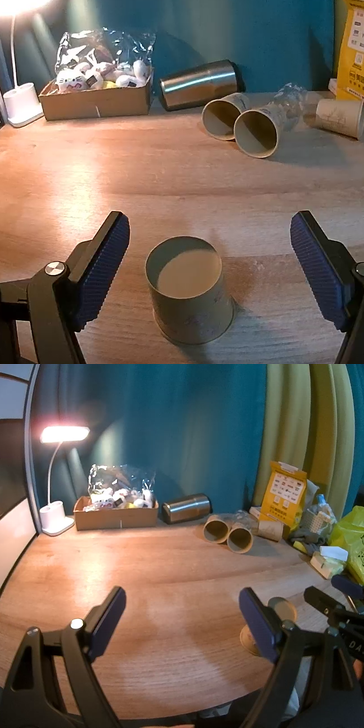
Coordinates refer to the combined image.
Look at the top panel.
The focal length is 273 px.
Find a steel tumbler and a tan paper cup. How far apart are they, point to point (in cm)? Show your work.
Steel tumbler: pixel (199, 85), depth ≈ 54.6 cm
Tan paper cup: pixel (190, 290), depth ≈ 15.7 cm
Offset in the image plane ≈ 21.2 cm
Depth offset = 54.6 − 15.7 = 38.9 cm
Total distance = √(offset in the image plane² + depth offset²) = √(21.2² + 38.9²) = 44.3 cm
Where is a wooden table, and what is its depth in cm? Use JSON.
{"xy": [170, 171], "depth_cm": 39.6}
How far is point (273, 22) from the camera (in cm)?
56.1
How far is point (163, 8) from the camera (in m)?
0.546
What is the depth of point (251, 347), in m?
0.181
